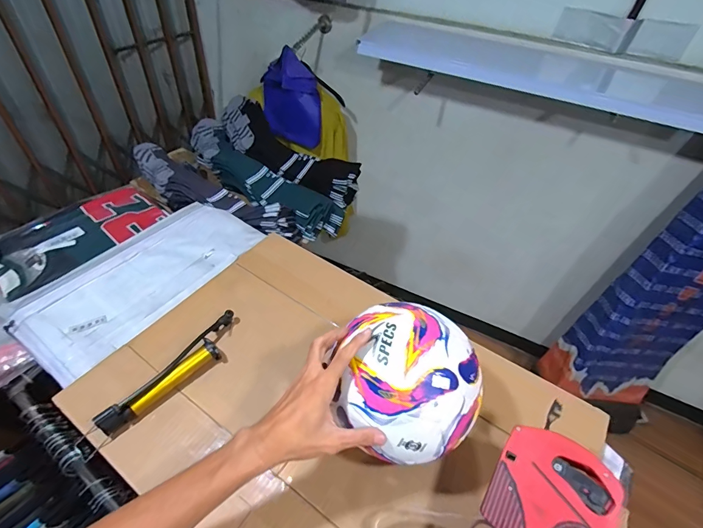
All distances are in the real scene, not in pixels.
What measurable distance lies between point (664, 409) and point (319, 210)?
178.4cm

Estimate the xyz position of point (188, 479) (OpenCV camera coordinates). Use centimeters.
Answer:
(-17.3, 22.9, 39.5)

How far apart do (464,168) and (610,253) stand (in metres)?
0.664

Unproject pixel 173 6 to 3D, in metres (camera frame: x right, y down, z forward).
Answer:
(-0.851, -1.228, 1.773)

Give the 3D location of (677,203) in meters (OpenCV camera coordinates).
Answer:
(1.140, -0.212, 1.302)

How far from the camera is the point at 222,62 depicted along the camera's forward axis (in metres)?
1.882

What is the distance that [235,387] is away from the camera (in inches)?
24.41

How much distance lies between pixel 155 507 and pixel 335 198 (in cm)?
89.6

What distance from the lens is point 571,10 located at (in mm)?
1231

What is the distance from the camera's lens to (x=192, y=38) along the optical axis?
74.08 inches

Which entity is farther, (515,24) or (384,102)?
(384,102)

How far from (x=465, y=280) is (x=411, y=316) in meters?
1.366

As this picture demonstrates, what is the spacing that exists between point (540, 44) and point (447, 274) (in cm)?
98.5

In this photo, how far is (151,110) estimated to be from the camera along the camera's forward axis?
1942mm

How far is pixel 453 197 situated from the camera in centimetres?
170.5

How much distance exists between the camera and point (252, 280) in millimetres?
785

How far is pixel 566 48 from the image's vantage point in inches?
51.17

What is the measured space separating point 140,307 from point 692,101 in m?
1.632

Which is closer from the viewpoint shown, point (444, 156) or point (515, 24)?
point (515, 24)

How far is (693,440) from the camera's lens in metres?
1.553

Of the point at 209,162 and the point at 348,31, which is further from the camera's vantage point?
the point at 348,31

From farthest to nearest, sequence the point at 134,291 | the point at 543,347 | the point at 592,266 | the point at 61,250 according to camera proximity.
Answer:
the point at 543,347, the point at 592,266, the point at 61,250, the point at 134,291

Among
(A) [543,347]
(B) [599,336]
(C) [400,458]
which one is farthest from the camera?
(A) [543,347]
